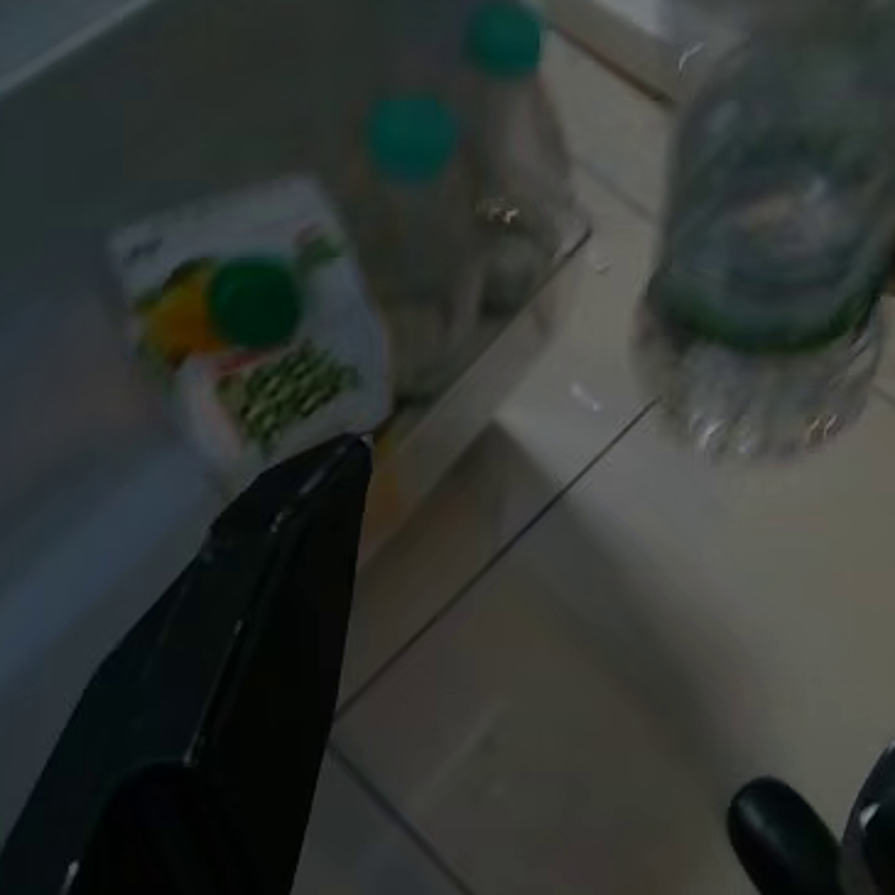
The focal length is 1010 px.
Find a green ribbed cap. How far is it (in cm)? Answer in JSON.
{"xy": [503, 30], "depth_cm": 36.1}
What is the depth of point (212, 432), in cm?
30.5
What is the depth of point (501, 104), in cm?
38.1
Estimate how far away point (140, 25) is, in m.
0.240
